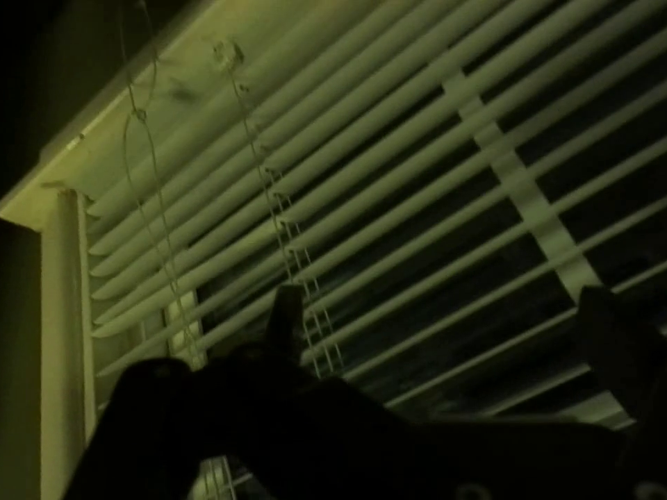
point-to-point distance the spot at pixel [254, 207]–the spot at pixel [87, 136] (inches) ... 6.6
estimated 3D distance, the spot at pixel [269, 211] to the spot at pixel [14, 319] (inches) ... 11.3
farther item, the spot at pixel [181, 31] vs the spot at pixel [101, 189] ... spot at pixel [101, 189]
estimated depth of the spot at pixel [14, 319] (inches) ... 18.9
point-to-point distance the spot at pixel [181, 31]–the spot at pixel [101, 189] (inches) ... 6.8
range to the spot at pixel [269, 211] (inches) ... 14.8
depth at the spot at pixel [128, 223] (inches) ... 17.3
